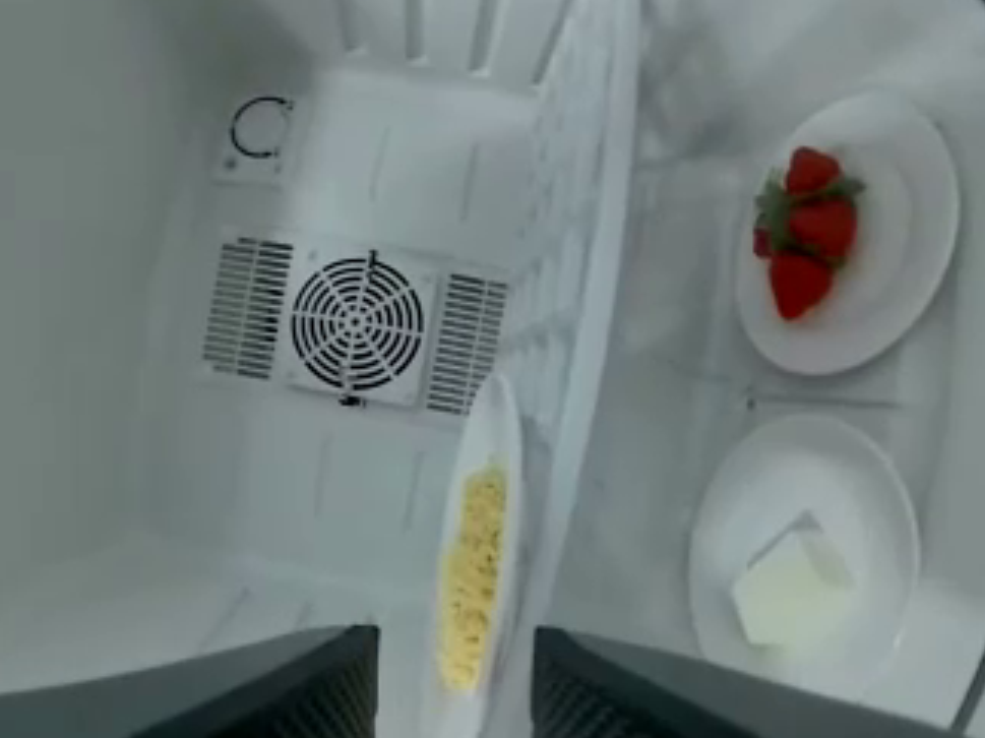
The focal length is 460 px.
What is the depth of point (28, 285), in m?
0.155
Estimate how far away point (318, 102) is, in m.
0.268
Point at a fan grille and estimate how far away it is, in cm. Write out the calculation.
Location: (355, 315)
Edge pixels: (310, 371), (405, 276)
Apparent size = √((405 − 310)² + (371 − 276)²) = 134 px
Physical size ≈ 8.2 cm
Distance from the camera = focal length × physical size ÷ apparent size = 460 × 8.2 ÷ 134 = 28.1 cm
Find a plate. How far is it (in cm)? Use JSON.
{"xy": [870, 318], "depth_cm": 17.0}
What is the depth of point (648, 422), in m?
0.299
